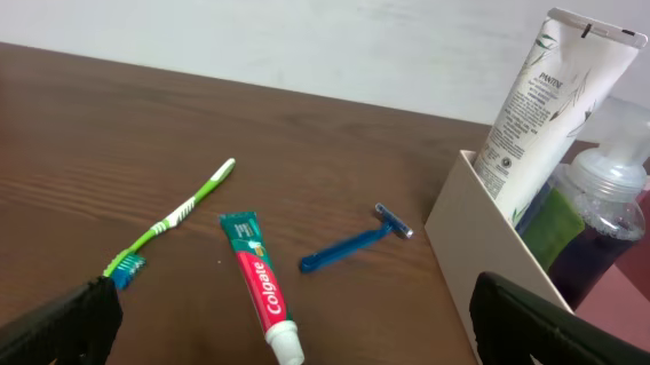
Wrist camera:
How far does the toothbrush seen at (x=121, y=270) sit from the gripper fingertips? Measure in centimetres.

21.8cm.

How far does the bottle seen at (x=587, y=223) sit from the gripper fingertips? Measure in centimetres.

25.9cm.

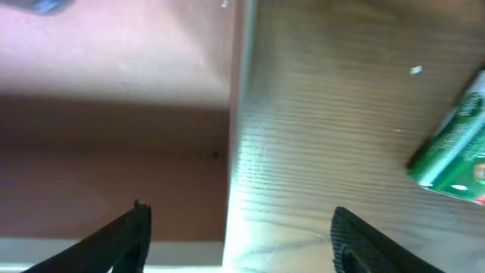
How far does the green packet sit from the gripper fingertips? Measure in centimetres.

15.9cm.

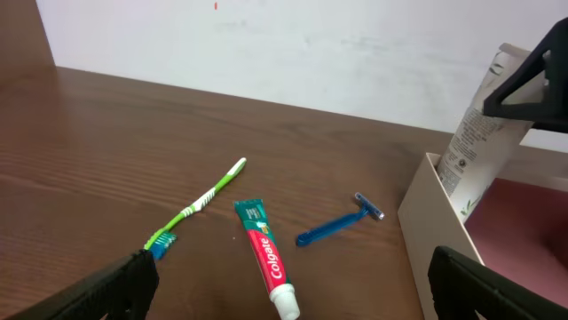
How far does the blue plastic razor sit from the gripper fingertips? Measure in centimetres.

23.8cm.

